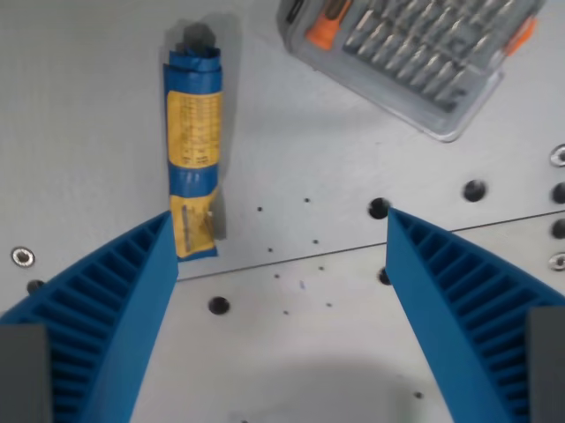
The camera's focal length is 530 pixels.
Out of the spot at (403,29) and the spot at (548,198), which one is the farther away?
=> Farther: the spot at (548,198)
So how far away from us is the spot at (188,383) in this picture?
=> 47.8 cm.
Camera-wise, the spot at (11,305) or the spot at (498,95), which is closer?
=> The spot at (498,95) is in front.
